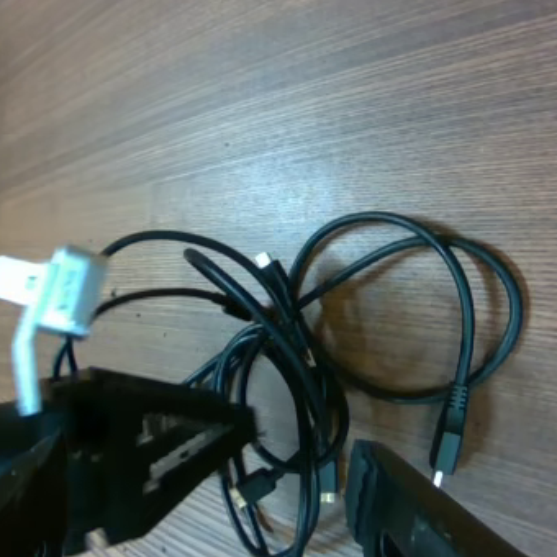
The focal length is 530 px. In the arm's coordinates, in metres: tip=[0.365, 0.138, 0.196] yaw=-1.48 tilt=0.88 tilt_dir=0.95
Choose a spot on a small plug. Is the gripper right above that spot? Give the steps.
Small plug: at (448, 436)
Where the gripper would land: (519, 381)
Gap right in the picture ≈ -0.029 m
Gap up in the picture ≈ -0.027 m
Picture right, in the arm's axes = (cos(yaw), sin(yaw)) = (cos(-1.48), sin(-1.48)) = (0.091, -0.996)
Picture up, in the arm's axes = (-sin(yaw), cos(yaw)) = (0.996, 0.091)
Move = gap right × picture right + gap up × picture up = -0.029 × (0.091, -0.996) + (-0.027) × (0.996, 0.091) = (-0.030, 0.026) m
Target = tip + move = (0.365, 0.138) + (-0.030, 0.026) = (0.335, 0.164) m
Length of the move = √((-0.030)² + 0.026²) = 0.040 m
Lined up (within 0.02 m)? 0.040 ≥ 0.02, so no
